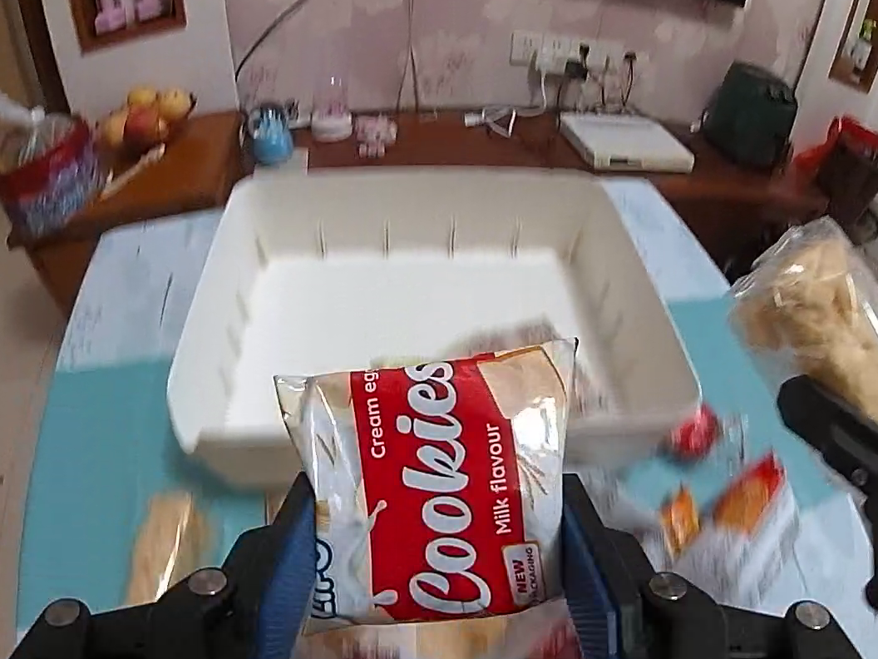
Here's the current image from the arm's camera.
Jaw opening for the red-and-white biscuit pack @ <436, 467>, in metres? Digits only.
0.051

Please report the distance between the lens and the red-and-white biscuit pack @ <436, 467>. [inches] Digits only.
4.0

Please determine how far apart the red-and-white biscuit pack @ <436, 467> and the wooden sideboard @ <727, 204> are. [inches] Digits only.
56.9

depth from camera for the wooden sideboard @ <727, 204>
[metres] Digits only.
1.205

